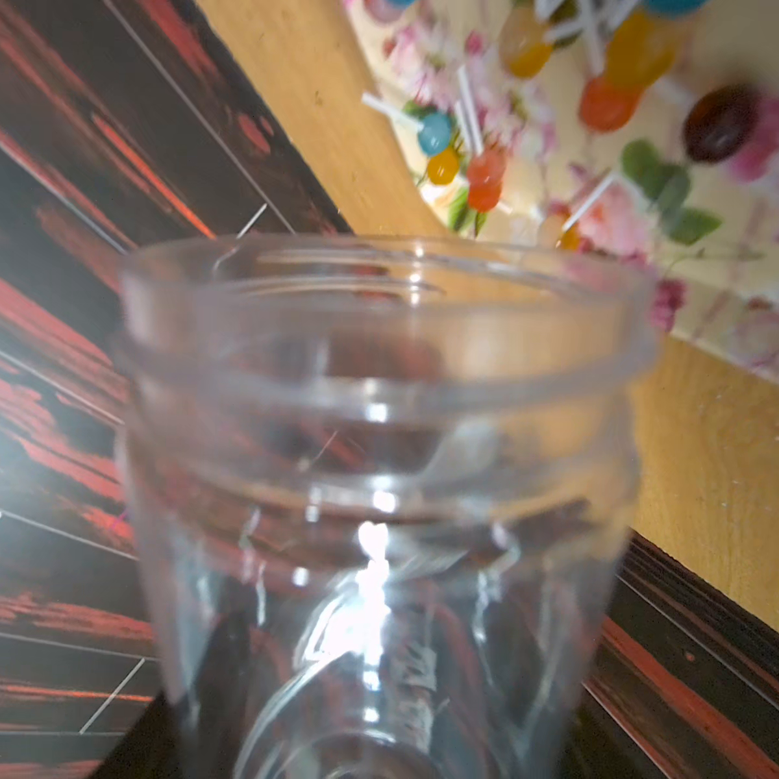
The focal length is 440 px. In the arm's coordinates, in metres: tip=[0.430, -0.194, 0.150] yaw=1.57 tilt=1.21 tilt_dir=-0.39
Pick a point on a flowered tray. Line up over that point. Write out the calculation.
Flowered tray: pixel (760, 293)
Where the gripper would land: (765, 187)
Gap right in the picture ≈ 0.025 m
Gap up in the picture ≈ -0.023 m
Picture right, in the arm's axes = (cos(yaw), sin(yaw)) = (cos(1.57), sin(1.57)) = (0.001, 1.000)
Picture up, in the arm's axes = (-sin(yaw), cos(yaw)) = (-1.000, 0.001)
Move = gap right × picture right + gap up × picture up = 0.025 × (0.001, 1.000) + (-0.023) × (-1.000, 0.001) = (0.023, 0.025) m
Goal = tip + move = (0.430, -0.194) + (0.023, 0.025) = (0.453, -0.169) m
Distance to move = √(0.023² + 0.025²) = 0.034 m
Lined up to begin with (within 0.02 m)? 0.034 ≥ 0.02, so no
